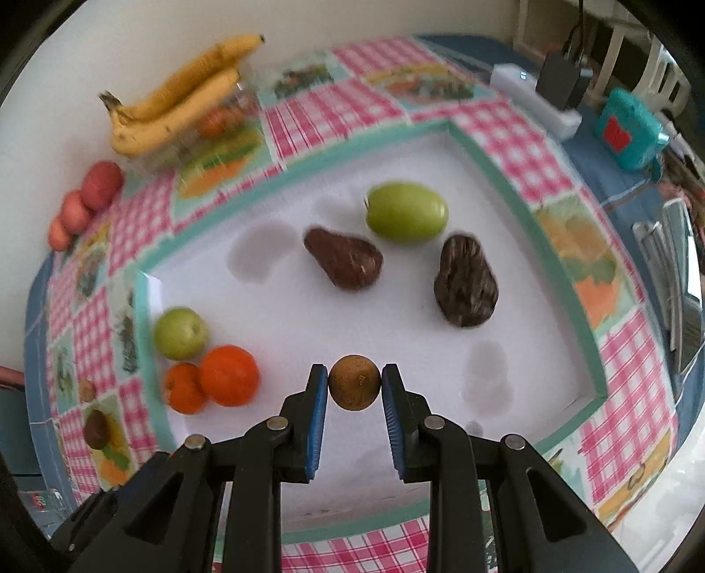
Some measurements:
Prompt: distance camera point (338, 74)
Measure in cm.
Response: Looks like 25.4 centimeters.

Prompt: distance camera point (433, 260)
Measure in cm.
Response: Looks like 17.0 centimeters.

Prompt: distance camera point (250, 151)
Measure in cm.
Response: Looks like 22.4 centimeters.

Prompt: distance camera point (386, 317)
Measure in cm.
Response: Looks like 16.6 centimeters.

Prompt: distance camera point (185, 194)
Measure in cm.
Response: Looks like 22.6 centimeters.

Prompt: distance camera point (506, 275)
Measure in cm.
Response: Looks like 16.0 centimeters.

